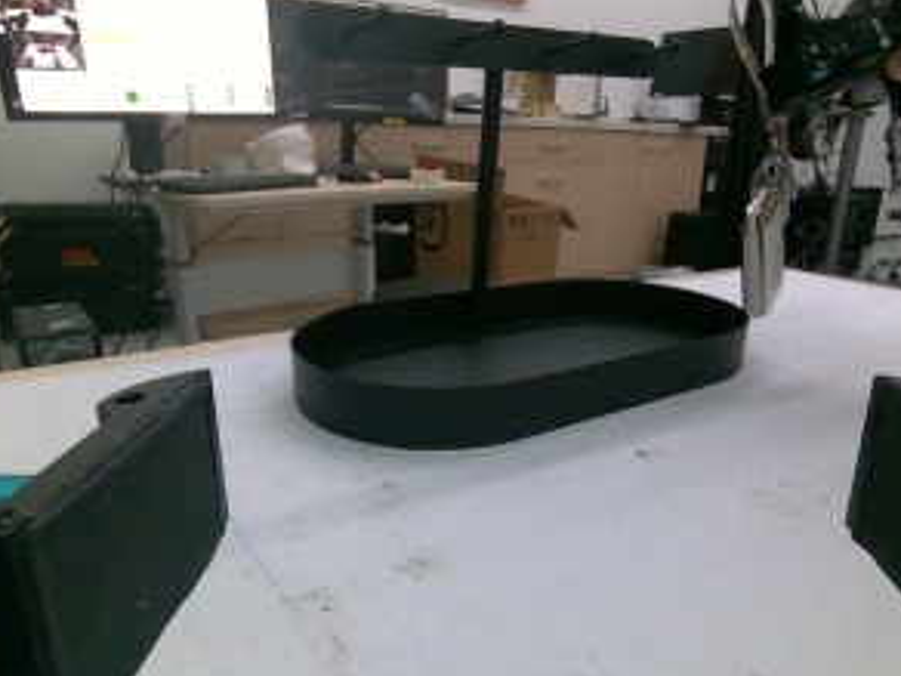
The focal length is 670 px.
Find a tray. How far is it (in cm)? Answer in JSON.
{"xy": [510, 390], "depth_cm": 31.1}
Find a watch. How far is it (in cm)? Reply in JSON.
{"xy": [760, 239], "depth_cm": 39.9}
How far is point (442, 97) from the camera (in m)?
2.195
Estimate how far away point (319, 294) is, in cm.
217.5
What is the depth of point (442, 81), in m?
2.182
